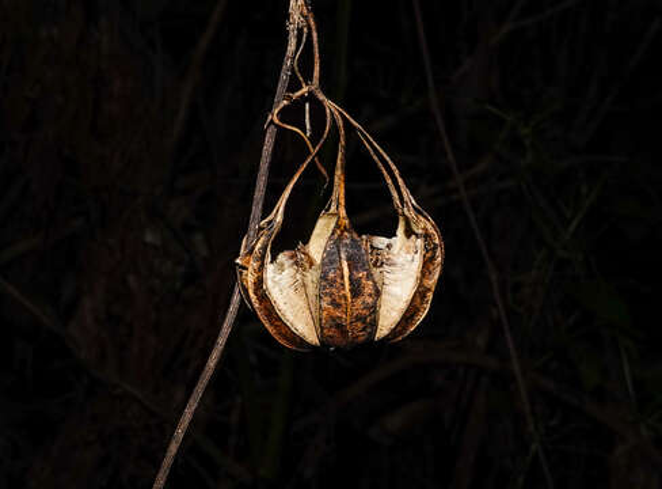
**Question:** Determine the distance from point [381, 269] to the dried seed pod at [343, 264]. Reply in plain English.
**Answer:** Around 0.5 inches.

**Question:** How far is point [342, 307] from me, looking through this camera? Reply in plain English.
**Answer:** It's roughly 8.1 inches from the lens.

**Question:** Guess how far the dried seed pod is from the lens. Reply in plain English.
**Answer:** Somewhere near 8.1 inches.

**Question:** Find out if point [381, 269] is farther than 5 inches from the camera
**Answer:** Yep.

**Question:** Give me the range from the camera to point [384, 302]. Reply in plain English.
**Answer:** Somewhere near 8.4 inches.

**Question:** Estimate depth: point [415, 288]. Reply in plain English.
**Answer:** 8.4 inches or so.

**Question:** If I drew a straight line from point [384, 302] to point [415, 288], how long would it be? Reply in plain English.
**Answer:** About 0.3 inches, straight-line.

